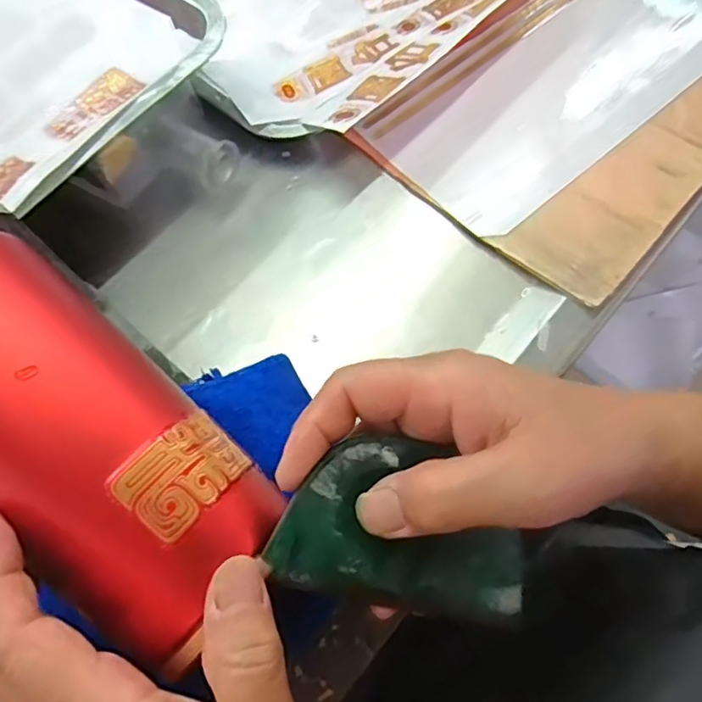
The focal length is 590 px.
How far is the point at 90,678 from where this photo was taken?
0.172 m

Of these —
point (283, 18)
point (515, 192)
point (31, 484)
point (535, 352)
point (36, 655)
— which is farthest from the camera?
point (283, 18)

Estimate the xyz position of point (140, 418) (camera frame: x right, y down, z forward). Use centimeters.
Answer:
(-8.0, 2.6, 22.4)

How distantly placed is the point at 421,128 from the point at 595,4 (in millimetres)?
154

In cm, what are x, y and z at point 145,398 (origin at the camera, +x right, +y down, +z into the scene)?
(-8.0, 1.8, 23.0)

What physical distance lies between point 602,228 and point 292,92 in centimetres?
21.5

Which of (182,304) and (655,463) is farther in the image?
(182,304)

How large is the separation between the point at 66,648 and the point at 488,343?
0.784 ft

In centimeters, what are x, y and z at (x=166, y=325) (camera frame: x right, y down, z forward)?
(-10.8, -1.5, 34.6)

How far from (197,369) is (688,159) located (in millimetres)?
313

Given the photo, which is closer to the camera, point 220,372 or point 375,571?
point 375,571

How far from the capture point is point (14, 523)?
197 mm

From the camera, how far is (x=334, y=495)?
204 mm

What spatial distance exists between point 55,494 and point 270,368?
13.2 cm

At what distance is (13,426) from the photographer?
0.677ft

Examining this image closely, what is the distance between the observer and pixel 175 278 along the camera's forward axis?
0.363m

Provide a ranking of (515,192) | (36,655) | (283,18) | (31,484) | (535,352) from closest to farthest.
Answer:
(36,655) < (31,484) < (535,352) < (515,192) < (283,18)

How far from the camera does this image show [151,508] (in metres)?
0.193

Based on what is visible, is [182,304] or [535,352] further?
[182,304]

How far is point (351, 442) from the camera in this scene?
208 millimetres

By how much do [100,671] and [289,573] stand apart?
2.44 inches

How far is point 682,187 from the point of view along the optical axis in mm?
344

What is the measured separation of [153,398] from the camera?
232 millimetres
